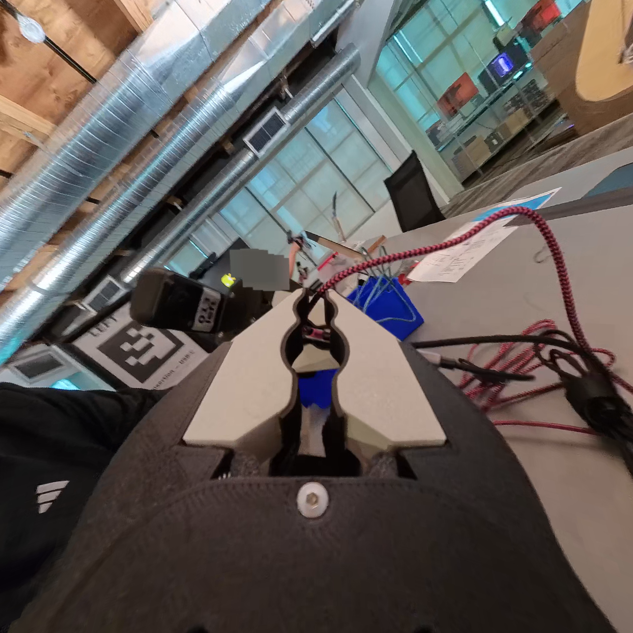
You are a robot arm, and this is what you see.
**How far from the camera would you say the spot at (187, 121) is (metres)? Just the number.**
2.80

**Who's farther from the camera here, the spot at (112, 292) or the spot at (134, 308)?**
spot at (112, 292)

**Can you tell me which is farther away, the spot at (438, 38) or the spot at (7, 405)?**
spot at (438, 38)

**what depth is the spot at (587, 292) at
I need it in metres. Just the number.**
0.29

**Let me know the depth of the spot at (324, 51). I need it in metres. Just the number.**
4.32

